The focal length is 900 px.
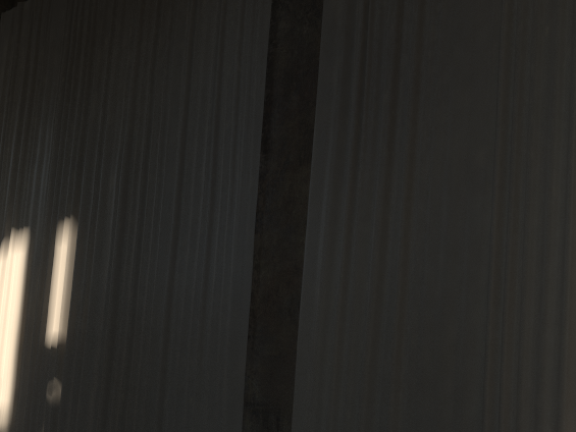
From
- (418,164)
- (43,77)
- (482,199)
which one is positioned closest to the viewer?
(482,199)

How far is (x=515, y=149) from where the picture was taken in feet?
27.4

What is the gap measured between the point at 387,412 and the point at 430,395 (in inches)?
20.7

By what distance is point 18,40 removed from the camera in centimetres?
1688

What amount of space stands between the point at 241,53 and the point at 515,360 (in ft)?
19.2

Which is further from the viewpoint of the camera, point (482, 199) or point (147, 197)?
point (147, 197)

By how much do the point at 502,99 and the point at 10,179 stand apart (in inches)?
398

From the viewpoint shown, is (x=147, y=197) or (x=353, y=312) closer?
(x=353, y=312)

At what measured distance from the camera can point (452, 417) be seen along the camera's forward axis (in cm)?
828

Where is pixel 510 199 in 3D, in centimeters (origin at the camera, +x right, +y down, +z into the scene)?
(206, -16, 826)

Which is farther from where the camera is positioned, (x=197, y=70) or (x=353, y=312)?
(x=197, y=70)

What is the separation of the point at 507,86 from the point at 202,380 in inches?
206

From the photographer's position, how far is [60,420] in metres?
13.3

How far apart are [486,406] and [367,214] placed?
8.60 feet

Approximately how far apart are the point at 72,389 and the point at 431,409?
665cm

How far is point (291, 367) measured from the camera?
10.3m

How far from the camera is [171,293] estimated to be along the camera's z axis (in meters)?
12.0

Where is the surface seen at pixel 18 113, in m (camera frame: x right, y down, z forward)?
(-4.64, -1.74, 16.28)

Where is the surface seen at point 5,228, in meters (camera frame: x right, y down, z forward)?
(-4.82, 0.25, 15.86)

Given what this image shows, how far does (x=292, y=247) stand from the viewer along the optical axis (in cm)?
1067

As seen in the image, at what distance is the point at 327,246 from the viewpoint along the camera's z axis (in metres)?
9.95

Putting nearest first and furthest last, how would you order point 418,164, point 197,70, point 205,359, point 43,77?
point 418,164, point 205,359, point 197,70, point 43,77

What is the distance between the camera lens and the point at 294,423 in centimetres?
977
